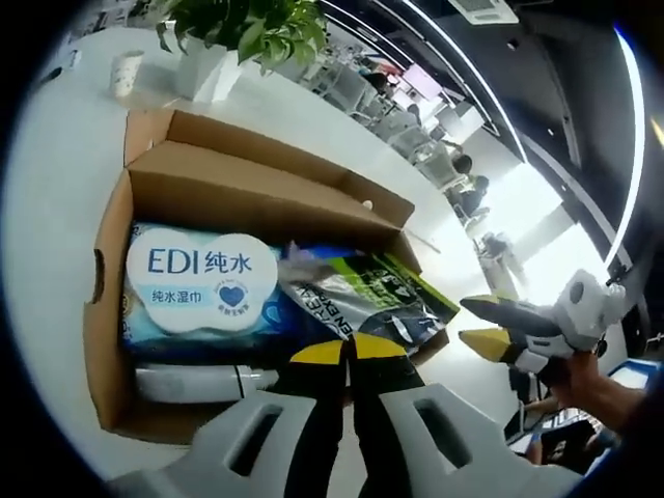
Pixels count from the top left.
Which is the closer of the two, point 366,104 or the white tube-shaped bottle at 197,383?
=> The white tube-shaped bottle at 197,383.
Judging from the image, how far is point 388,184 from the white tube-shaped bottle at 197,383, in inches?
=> 24.4 inches.
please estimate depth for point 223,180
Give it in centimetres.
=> 14.2 centimetres.
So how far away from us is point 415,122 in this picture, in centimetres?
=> 239.7 centimetres.
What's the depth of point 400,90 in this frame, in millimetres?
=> 2795 millimetres.
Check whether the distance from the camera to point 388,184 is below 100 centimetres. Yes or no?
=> Yes.
